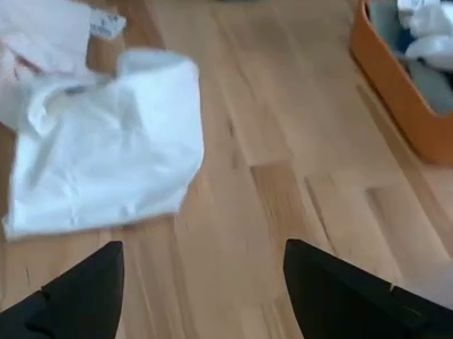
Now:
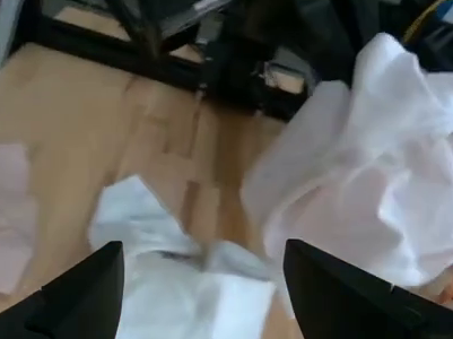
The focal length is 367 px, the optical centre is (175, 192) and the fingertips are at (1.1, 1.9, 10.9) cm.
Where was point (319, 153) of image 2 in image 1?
out of view
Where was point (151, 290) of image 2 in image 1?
[74, 127]
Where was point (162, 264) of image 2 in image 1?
[72, 101]
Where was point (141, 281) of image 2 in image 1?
[61, 123]
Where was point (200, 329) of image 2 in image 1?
[132, 136]
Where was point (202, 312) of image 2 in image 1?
[127, 121]
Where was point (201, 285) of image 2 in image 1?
[115, 97]
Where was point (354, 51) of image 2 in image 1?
out of view
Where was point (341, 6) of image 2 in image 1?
out of view
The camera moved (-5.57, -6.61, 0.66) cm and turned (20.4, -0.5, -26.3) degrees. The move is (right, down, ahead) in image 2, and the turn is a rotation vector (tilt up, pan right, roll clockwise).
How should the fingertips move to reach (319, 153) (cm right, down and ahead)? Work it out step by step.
In image 1: out of view, so can't triangulate
Estimated depth: about 18.0 cm
Right of the camera = (x - centre x) * depth / focal length = (319 - 175) * 18.0 / 367 = 7.1 cm
Down from the camera = (y - centre y) * depth / focal length = (153 - 192) * 18.0 / 367 = -1.9 cm
From the fingertips = (right, down, depth) - fingertips = (7.1, -1.9, 18.0) - (1.1, 1.9, 10.9) = (6.0, -3.8, 7.1) cm
Between the fingers? no
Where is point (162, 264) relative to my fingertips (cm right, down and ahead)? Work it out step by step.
In image 1: (72, 101)
Lens distortion: small
With the camera's turn undone = (72, 101) rotated by (-20.4, 0.5, 26.3) degrees = (99, 195)
Shift in y = 195 - 264 = -69 px
Pixels from centre = 195 - 192 = 3 px
Depth = (focal length * move down - pixels from centre * move ahead) / shift = (367 * (-6.61) - 3 * 0.66) / (-69) = (-2425.87 - 1.98) / (-69) = -2427.85 / (-69) = 35.2 cm
Right of the camera = (x - centre x) * depth / focal length = (162 - 175) * 35.2 / 367 = -1.2 cm
Down from the camera = (y - centre y) * depth / focal length = (264 - 192) * 35.2 / 367 = 6.9 cm
From the fingertips = (right, down, depth) - fingertips = (-1.2, 6.9, 35.2) - (1.1, 1.9, 10.9) = (-2.3, 5.0, 24.3) cm
Between the fingers? no
